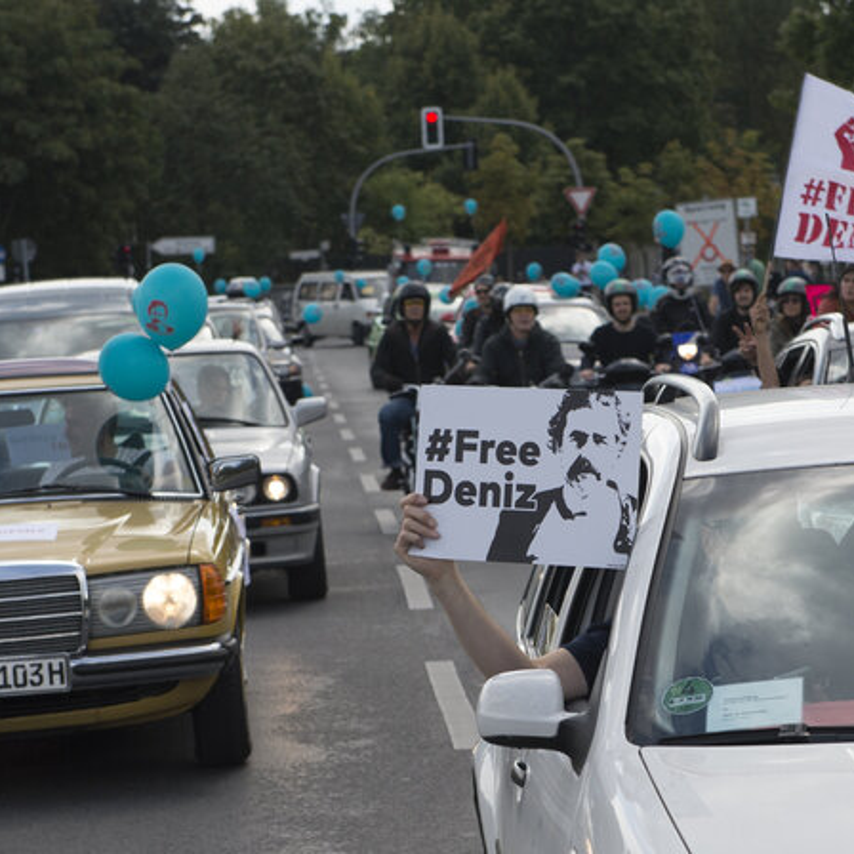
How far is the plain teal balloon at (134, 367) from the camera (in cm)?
857.0
